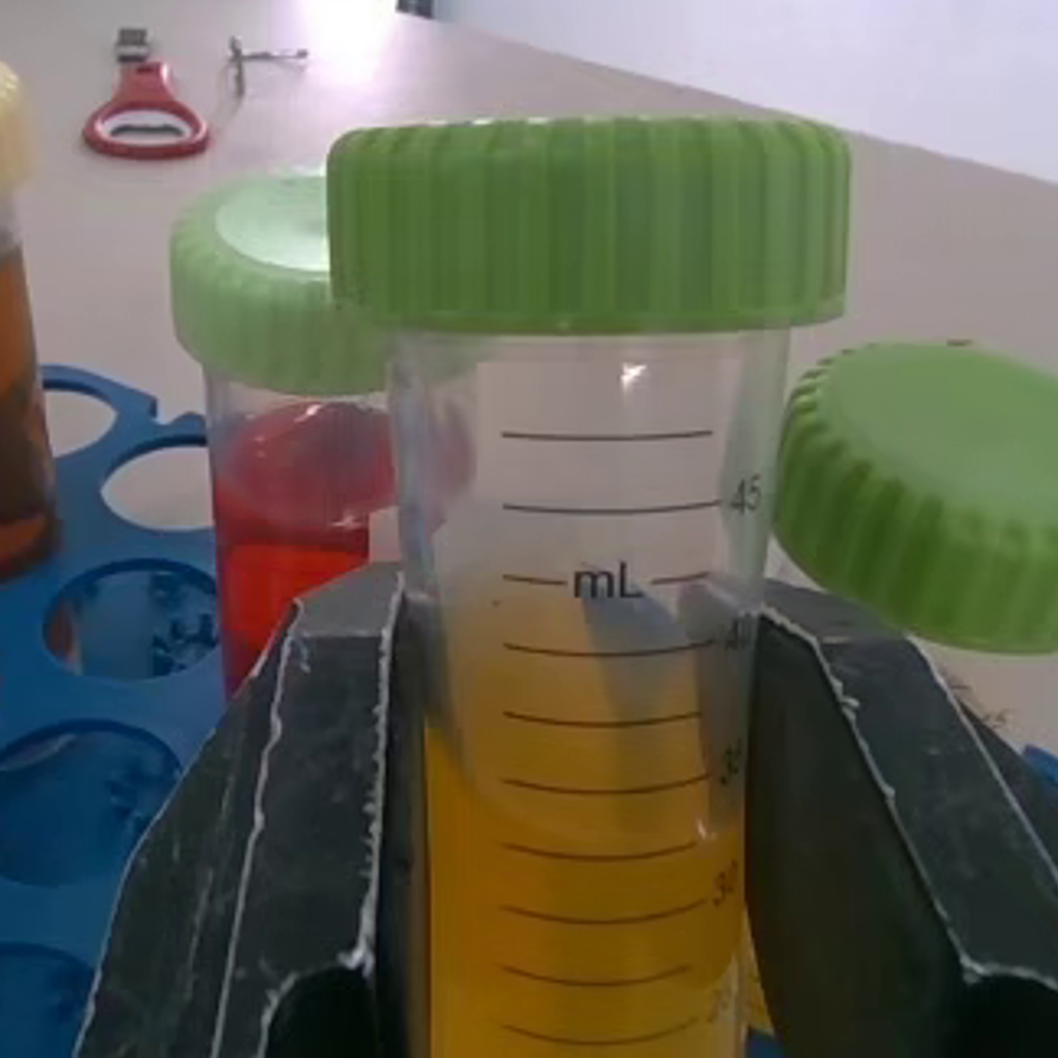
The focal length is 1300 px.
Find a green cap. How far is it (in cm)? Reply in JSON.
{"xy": [511, 223], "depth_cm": 7.4}
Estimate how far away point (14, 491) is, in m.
0.196
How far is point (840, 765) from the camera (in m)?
0.073
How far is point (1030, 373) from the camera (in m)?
0.128
